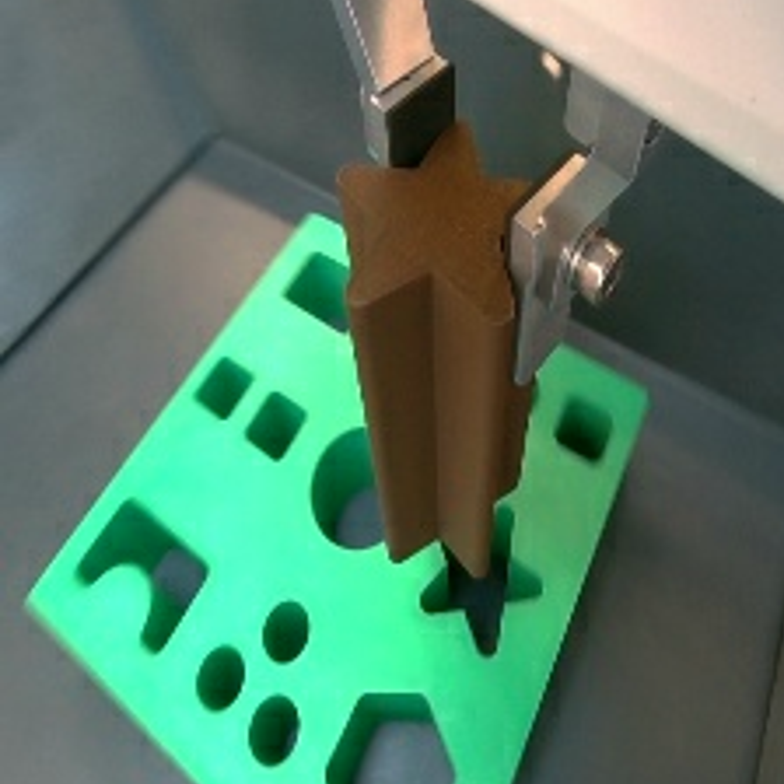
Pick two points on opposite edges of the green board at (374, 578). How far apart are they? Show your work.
Physical size ≈ 22.6 cm
Edges: (136, 451), (547, 670)
Apparent size = √((547 − 136)² + (670 − 451)²) = 466 px
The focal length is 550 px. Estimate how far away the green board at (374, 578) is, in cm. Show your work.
Depth = focal length × physical size / apparent size = 550 × 22.6 / 466 = 26.7 cm
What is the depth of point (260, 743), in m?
0.241
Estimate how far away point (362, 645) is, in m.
0.245
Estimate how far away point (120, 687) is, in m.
0.240
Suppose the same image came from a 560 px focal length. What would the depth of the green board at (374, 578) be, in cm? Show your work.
Depth = focal length × physical size / apparent size = 560 × 22.6 / 466 = 27.2 cm
